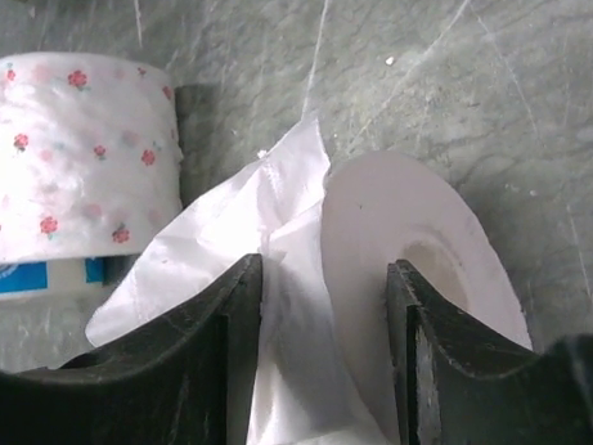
Measured from the camera, the surface at (565, 199) is 7.5 inches away.
Out of the surface at (463, 299) and the surface at (485, 67), the one further from the camera is the surface at (485, 67).
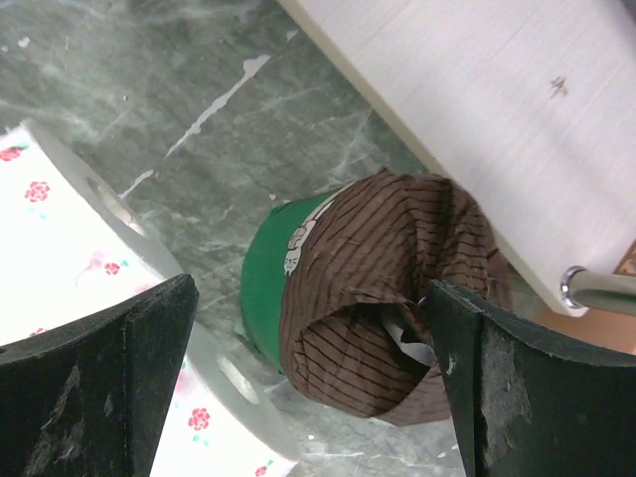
Measured from the camera, the surface at (208, 58) is 10.3 inches away.
Out of the surface at (327, 183) and the surface at (288, 315), the one further from the camera is the surface at (327, 183).
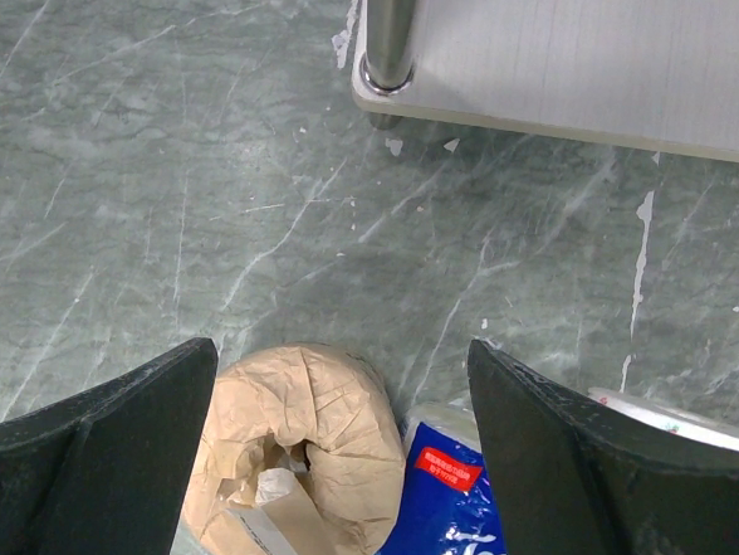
Measured from the camera, the surface at (580, 95) is 10.9 inches away.
Out of the surface at (671, 208) and the surface at (311, 504), the one further from the camera is the surface at (671, 208).
